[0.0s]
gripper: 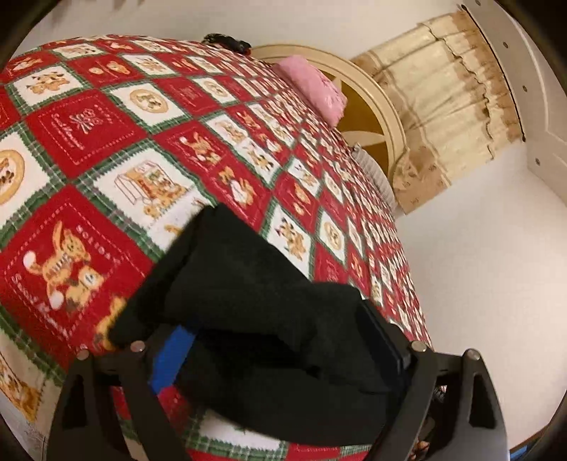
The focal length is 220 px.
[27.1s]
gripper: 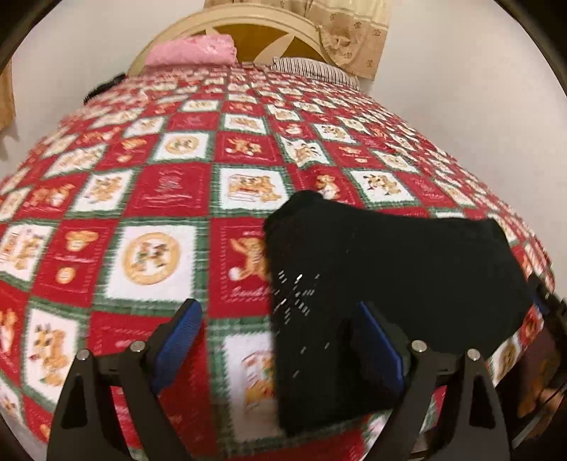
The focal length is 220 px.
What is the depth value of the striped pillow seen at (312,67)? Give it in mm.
1093 millimetres
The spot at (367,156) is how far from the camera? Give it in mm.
336 millimetres
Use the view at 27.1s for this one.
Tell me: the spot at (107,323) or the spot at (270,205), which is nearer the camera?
the spot at (107,323)
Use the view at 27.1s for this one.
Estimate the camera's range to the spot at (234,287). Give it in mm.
154 millimetres
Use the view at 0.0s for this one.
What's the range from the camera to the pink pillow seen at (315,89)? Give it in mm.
1094 millimetres
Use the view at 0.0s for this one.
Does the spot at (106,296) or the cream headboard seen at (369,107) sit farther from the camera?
the cream headboard seen at (369,107)
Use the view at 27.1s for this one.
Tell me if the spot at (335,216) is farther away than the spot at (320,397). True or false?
true
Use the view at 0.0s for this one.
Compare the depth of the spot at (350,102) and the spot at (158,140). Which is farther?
the spot at (350,102)
